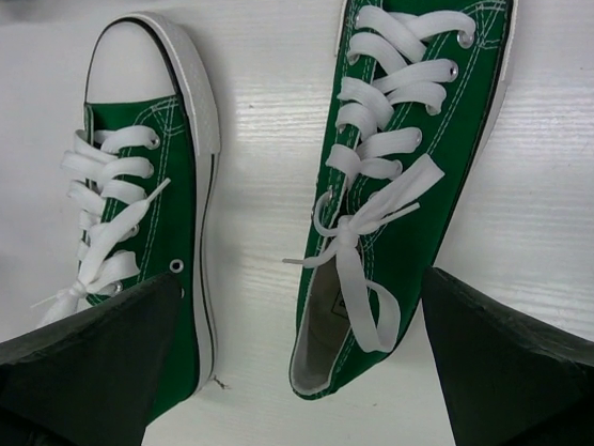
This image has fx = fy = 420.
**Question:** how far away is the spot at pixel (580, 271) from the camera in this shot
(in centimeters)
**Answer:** Around 22.5 centimeters.

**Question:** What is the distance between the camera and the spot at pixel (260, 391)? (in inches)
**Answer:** About 11.7 inches from the camera.

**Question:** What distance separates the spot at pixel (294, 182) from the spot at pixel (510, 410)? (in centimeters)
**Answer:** approx 20.4 centimeters

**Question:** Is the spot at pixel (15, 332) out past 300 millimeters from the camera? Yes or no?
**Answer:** Yes

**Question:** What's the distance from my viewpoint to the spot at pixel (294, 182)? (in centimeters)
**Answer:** About 26.9 centimeters.

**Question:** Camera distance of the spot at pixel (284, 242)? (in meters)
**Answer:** Close to 0.277 meters.

